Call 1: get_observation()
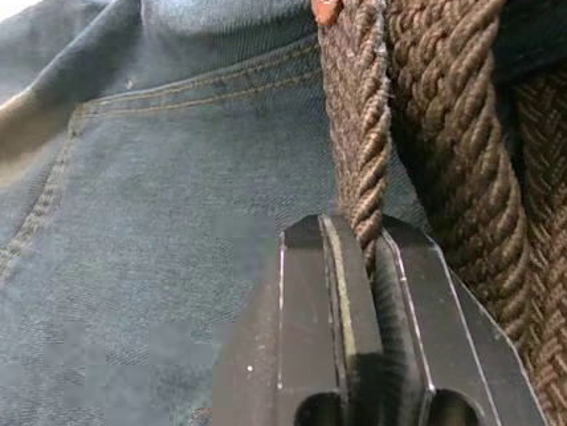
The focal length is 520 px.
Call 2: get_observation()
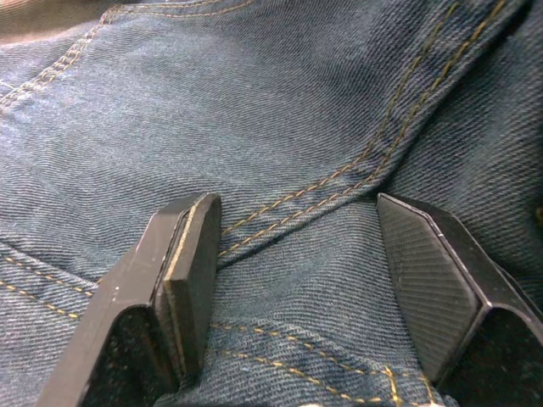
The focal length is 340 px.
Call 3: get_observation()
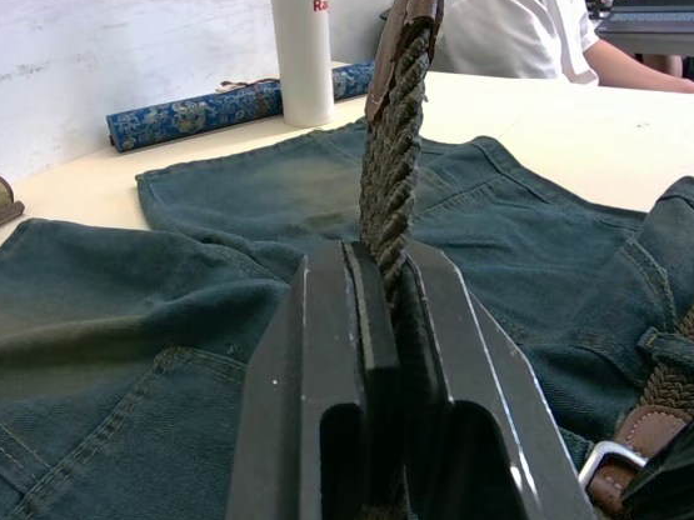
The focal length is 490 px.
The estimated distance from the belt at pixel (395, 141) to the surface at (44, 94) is 55.6 cm.
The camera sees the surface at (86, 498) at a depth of 20.0 cm.
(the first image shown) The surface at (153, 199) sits 21.0 cm from the camera.
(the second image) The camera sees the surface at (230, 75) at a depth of 13.2 cm.
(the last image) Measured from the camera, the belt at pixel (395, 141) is 7.7 cm away.
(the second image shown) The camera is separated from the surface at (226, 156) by 11.4 cm.
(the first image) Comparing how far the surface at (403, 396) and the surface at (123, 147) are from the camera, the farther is the surface at (123, 147).
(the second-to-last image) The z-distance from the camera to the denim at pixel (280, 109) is 11.9 cm.
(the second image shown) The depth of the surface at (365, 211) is 10.0 cm.
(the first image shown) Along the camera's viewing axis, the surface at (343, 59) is 8.9 cm out.
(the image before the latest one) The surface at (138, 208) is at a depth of 10.5 cm.
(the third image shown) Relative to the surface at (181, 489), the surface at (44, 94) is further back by 29.7 cm.
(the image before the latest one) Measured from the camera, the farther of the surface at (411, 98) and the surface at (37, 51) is the surface at (37, 51).
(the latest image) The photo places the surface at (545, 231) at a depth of 34.7 cm.
